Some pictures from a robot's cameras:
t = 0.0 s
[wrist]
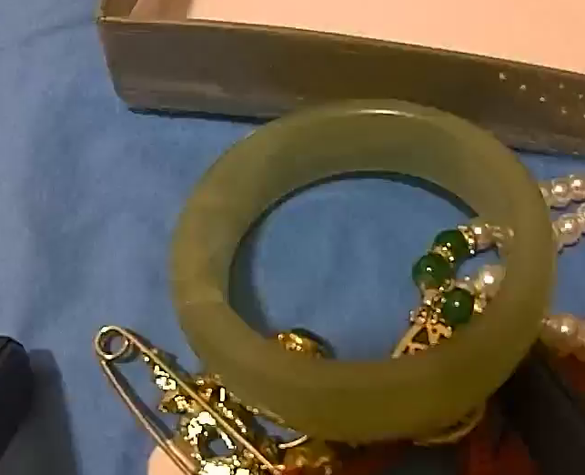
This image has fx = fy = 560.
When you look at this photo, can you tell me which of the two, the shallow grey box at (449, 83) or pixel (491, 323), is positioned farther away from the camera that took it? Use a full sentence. Depth comparison of the shallow grey box at (449, 83) and pixel (491, 323): the farther is the shallow grey box at (449, 83).
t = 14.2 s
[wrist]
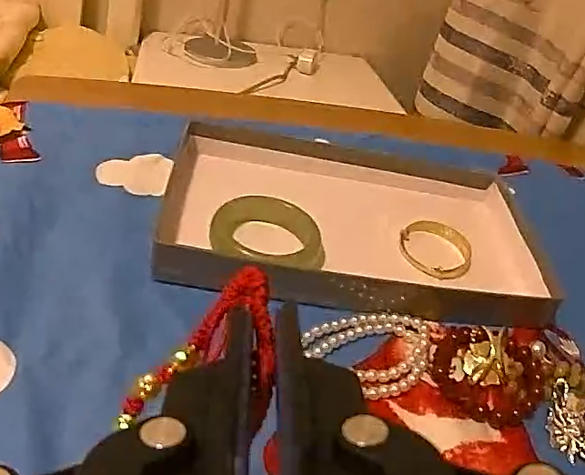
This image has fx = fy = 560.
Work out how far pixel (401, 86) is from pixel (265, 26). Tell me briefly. Pixel (401, 86) and pixel (265, 26) sit about 37.6 centimeters from each other.
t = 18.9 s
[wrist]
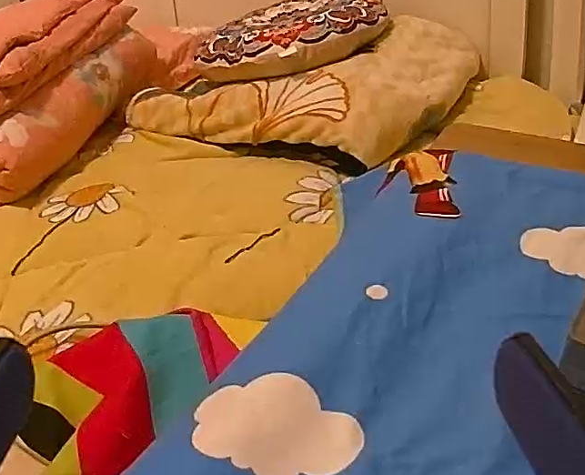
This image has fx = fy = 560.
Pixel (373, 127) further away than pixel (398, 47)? No
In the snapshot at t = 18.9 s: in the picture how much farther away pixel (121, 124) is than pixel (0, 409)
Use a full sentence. Seen from the camera, pixel (121, 124) lies further off than pixel (0, 409) by about 97.4 centimeters.
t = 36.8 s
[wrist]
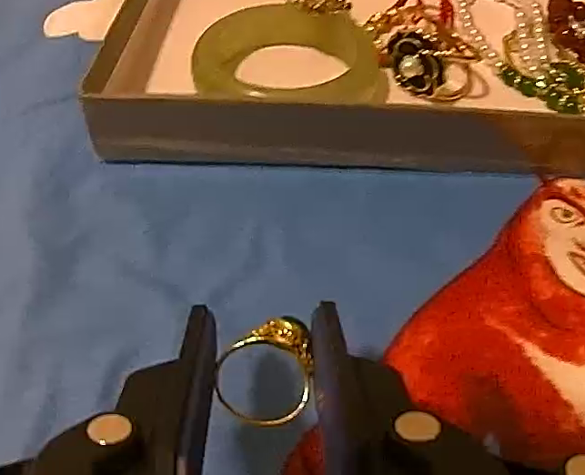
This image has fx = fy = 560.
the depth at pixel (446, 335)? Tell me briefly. The distance between the lens and pixel (446, 335) is 16.3 centimeters.
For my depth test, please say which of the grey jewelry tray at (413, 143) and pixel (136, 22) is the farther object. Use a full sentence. Of the grey jewelry tray at (413, 143) and pixel (136, 22), the one sitting further away is pixel (136, 22).
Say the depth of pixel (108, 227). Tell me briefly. The camera is separated from pixel (108, 227) by 18.6 centimeters.
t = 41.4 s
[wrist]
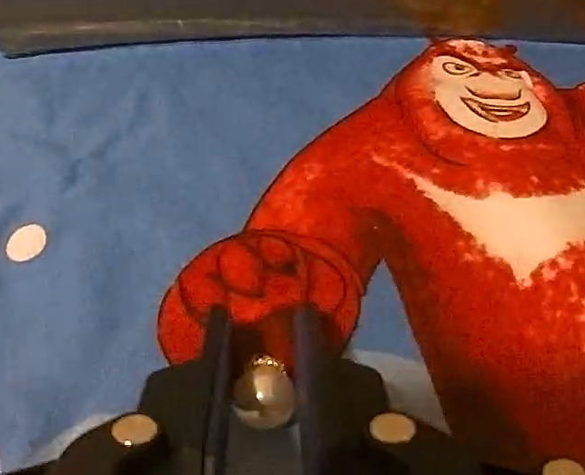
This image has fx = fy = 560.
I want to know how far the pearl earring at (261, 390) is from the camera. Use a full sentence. Measured from the camera, the pearl earring at (261, 390) is 11.6 centimeters away.
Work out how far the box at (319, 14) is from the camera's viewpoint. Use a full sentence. The distance between the lens and the box at (319, 14) is 19.3 centimeters.
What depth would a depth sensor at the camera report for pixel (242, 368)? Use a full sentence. From the look of it, pixel (242, 368) is 12.6 centimeters from the camera.
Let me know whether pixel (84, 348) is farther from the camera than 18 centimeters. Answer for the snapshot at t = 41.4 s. No
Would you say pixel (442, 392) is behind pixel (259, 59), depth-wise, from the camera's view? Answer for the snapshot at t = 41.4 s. No
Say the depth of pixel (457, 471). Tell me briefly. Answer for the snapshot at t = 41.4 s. The depth at pixel (457, 471) is 7.1 centimeters.
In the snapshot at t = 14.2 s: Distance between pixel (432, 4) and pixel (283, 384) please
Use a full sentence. Measured point to point, pixel (432, 4) and pixel (283, 384) are 130.8 centimeters apart.
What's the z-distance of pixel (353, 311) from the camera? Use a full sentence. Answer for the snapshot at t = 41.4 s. From where the picture was taken, pixel (353, 311) is about 13.7 centimeters away.
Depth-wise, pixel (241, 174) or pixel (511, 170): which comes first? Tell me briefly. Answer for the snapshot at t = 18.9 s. Depth-wise, of pixel (241, 174) and pixel (511, 170), the nearer is pixel (511, 170).
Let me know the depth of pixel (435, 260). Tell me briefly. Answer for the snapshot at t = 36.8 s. The camera's distance to pixel (435, 260) comes out to 18.0 centimeters.
